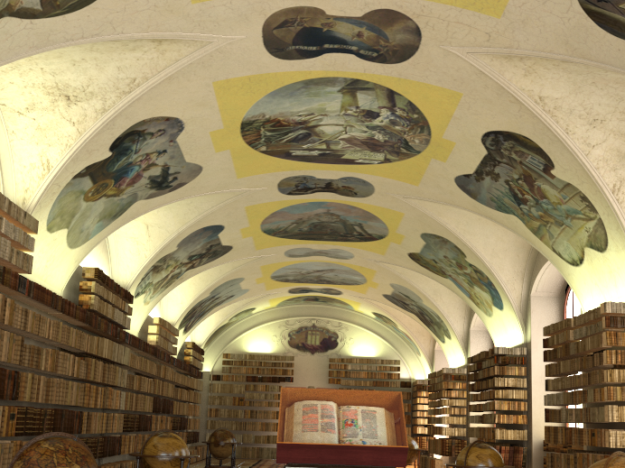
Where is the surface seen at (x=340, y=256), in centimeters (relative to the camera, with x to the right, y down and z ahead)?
(97, 80, 2803)

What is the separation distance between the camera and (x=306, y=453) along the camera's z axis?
24.6 feet

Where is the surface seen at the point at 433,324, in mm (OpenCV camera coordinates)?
(4763, 3567, 31394)

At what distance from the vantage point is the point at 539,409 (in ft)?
67.7

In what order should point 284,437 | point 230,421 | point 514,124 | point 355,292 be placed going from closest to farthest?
point 284,437 < point 514,124 < point 355,292 < point 230,421

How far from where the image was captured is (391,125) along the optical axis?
15737 millimetres

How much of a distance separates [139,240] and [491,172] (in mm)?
9559

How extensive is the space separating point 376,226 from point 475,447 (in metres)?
9.75

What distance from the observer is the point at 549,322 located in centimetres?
2120

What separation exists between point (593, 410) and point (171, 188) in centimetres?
982

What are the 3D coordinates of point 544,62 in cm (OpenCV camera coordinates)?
(345, -255, 1198)

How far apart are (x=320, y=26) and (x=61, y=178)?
206 inches

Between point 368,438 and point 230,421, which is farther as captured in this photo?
point 230,421

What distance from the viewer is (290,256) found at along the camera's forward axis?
28.2m

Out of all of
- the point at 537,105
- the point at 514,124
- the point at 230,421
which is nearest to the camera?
the point at 537,105

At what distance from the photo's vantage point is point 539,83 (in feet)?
41.3

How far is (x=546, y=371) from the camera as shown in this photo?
53.9 ft

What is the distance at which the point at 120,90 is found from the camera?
42.5 ft

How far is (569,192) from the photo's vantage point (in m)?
14.7

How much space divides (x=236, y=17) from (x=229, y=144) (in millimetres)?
5043

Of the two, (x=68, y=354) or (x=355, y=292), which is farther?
(x=355, y=292)

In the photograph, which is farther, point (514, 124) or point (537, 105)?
point (514, 124)

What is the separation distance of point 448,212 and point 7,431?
11816 millimetres
